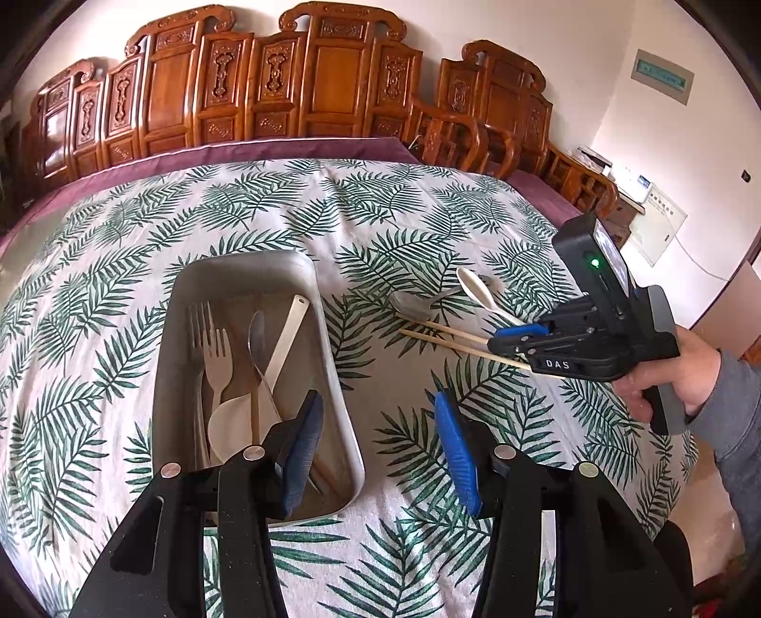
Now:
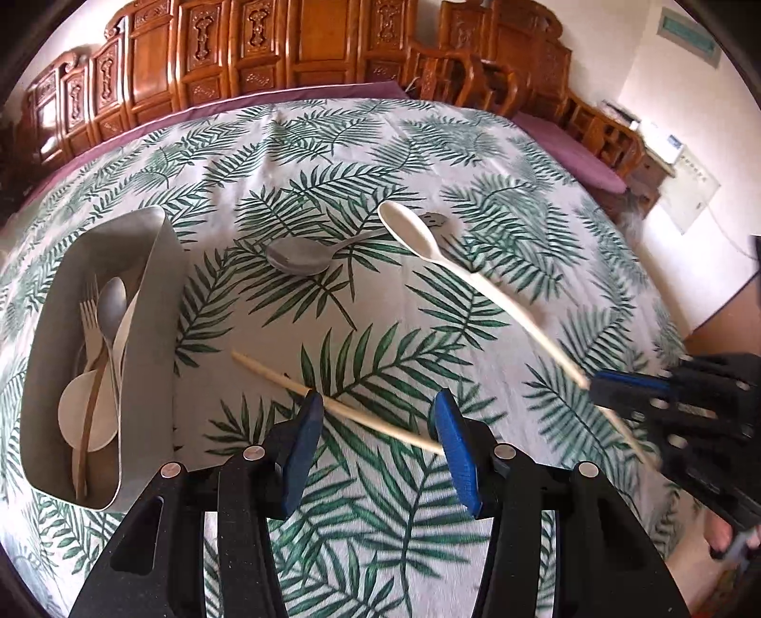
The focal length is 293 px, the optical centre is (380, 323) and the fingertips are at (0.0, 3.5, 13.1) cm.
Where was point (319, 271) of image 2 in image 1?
[428, 318]
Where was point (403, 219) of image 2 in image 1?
[471, 281]
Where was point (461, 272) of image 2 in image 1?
[510, 318]
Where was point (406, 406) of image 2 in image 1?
[501, 404]
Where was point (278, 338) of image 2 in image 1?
[412, 366]
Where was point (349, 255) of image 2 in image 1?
[441, 307]
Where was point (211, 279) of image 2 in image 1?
[339, 320]
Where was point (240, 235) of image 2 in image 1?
[352, 285]
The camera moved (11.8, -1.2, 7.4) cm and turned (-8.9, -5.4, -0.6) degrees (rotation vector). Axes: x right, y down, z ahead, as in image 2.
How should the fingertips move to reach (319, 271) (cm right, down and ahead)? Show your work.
Match in image 1: (428, 318)
Lens distortion: small
With the camera's turn undone = (428, 318) rotated by (8.9, 5.4, 0.6) degrees = (458, 272)
Shift in x = 458 − 319 = 139 px
Pixels from centre = 458 − 380 = 78 px
Depth = (focal length × move right − pixels from centre × move ahead) ÷ shift = (293 × 11.8 − 78 × 7.4) ÷ 139 = (3457.4 − 577.2) ÷ 139 = 2880.2 ÷ 139 = 20.7 cm
Right of the camera ≈ -4.4 cm
Down from the camera ≈ -3.8 cm
Offset = (right, down, depth) − fingertips = (-4.4, -3.8, 20.7) − (0.0, 3.5, 13.1) = (-4.4, -7.3, 7.6) cm
Would the fingertips close on that exact spot? no
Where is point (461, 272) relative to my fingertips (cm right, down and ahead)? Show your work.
Match in image 1: (510, 318)
Lens distortion: too large to triangulate
Depth ≈ 21.7 cm
Right of the camera ≈ 6.2 cm
Down from the camera ≈ -3.9 cm
Offset = (right, down, depth) − fingertips = (6.2, -3.9, 21.7) − (0.0, 3.5, 13.1) = (6.2, -7.4, 8.6) cm
Would the fingertips close on that exact spot? no
